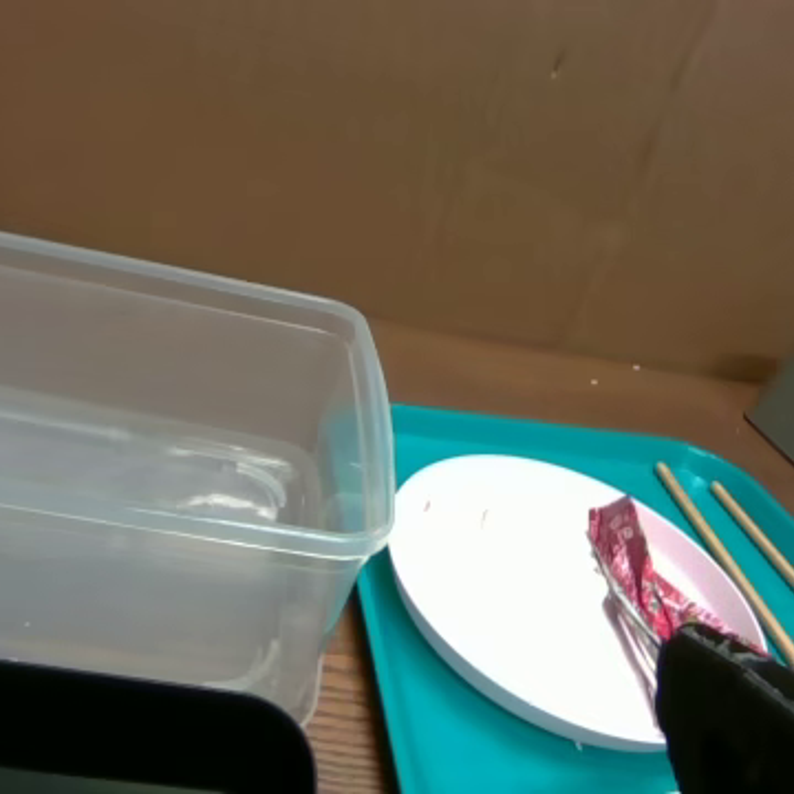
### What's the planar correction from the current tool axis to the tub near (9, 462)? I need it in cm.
The gripper should go 15.5 cm to the left and 11.3 cm down.

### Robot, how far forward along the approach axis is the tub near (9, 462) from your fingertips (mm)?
Something like 237 mm.

